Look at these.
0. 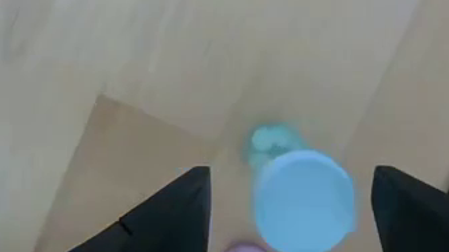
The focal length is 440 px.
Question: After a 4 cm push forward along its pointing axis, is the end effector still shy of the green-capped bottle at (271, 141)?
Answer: yes

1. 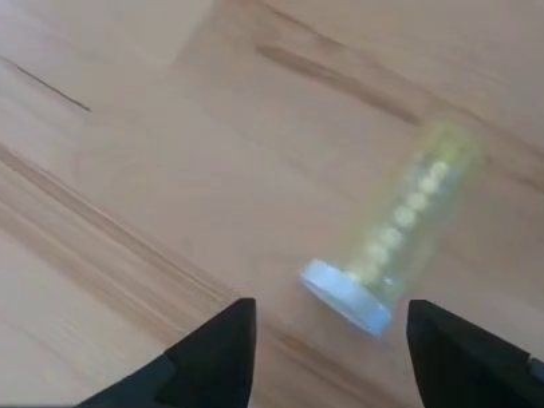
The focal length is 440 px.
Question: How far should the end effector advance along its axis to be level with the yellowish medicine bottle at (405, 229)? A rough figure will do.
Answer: 4 cm

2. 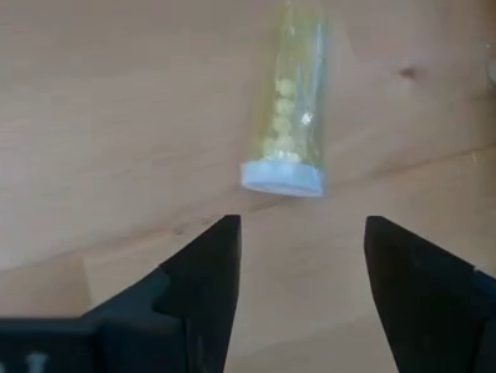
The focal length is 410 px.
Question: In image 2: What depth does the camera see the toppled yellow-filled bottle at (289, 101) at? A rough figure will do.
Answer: 15 cm

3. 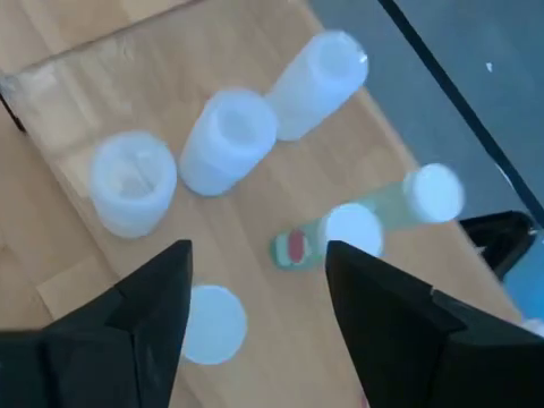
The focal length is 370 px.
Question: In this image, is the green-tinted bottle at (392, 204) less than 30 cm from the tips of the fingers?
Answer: yes

